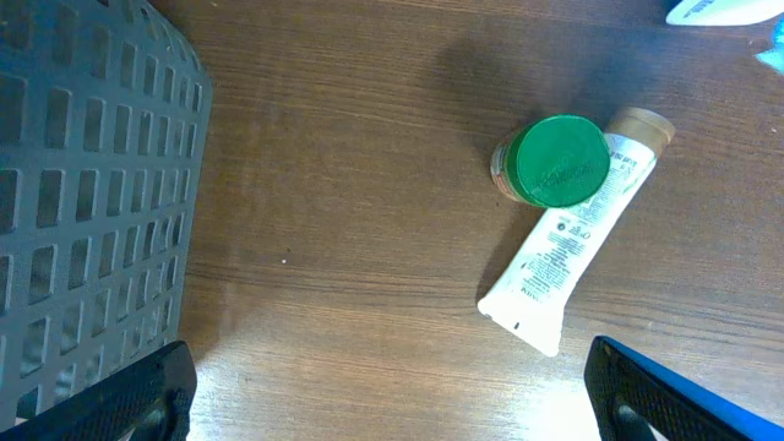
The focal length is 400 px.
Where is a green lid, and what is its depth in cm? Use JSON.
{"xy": [559, 152], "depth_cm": 27.6}
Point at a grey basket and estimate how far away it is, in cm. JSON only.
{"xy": [107, 87], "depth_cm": 20.9}
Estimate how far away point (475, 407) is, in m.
0.38
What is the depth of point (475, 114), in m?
0.36
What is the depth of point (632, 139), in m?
0.31
